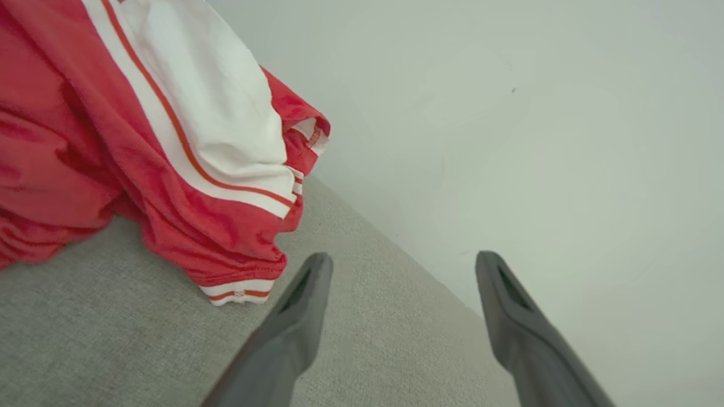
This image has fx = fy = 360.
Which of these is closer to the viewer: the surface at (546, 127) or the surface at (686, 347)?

the surface at (546, 127)

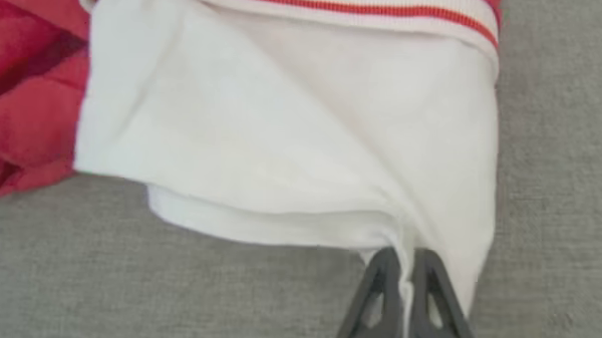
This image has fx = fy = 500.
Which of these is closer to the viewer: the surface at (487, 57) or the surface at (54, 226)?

the surface at (487, 57)

